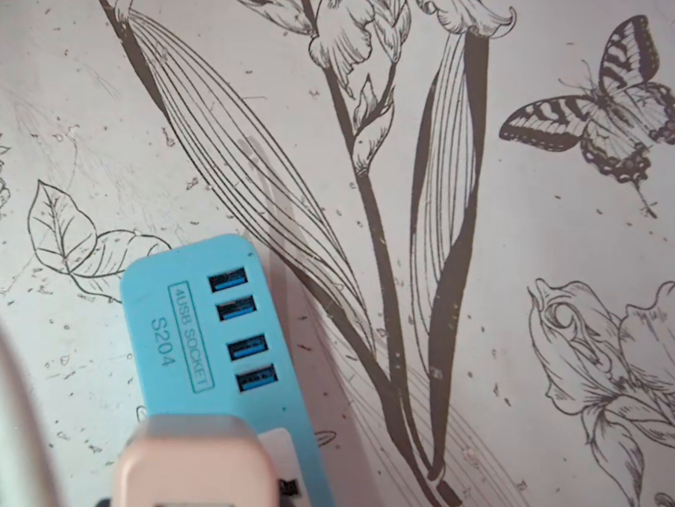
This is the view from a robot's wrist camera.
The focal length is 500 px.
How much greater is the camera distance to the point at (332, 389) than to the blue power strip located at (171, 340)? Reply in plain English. by 1.6 in
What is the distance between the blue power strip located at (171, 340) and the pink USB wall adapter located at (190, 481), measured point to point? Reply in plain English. I'd say 3.5 in.
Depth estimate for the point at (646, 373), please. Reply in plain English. Estimated at 9.1 in.
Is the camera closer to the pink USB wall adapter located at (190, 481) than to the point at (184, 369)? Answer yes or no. Yes
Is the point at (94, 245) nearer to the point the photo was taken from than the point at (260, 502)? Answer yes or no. No
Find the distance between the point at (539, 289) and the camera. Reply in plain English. Approximately 9.1 in.
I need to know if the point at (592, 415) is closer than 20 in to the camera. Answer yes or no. Yes
